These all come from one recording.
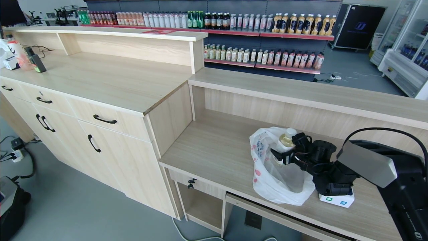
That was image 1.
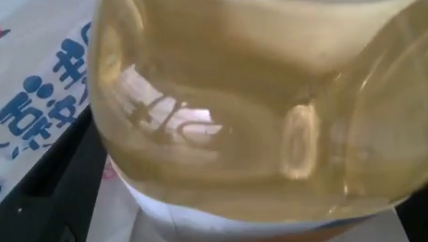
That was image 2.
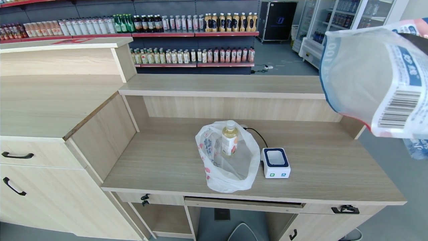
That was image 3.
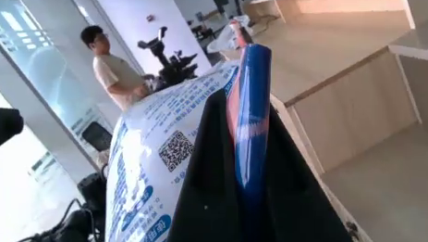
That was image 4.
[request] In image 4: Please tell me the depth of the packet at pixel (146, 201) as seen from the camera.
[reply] 0.111 meters
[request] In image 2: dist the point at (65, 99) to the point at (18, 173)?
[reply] 0.042 meters
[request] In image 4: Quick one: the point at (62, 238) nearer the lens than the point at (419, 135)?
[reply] yes
